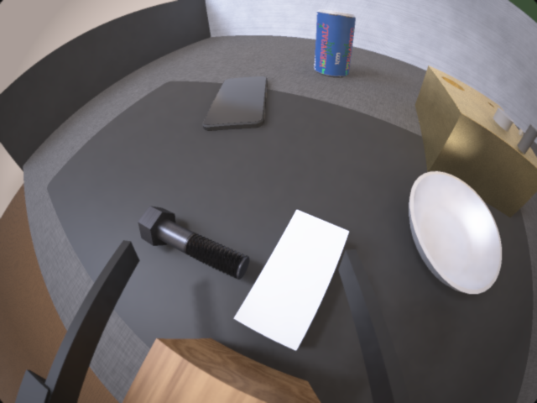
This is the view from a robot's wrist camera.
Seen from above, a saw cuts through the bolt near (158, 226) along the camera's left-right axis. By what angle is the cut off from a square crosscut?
63°
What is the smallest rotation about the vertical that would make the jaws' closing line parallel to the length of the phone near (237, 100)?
89°
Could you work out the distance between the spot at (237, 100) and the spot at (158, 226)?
192mm
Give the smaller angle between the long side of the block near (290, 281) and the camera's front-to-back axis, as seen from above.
32°
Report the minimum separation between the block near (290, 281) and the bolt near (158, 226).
12mm
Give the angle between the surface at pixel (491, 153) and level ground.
90°
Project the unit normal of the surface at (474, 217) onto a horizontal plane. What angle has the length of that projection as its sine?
50°
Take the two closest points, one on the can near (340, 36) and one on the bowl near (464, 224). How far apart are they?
257mm
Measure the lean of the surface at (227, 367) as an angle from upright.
0°
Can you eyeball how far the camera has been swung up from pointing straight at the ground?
36°
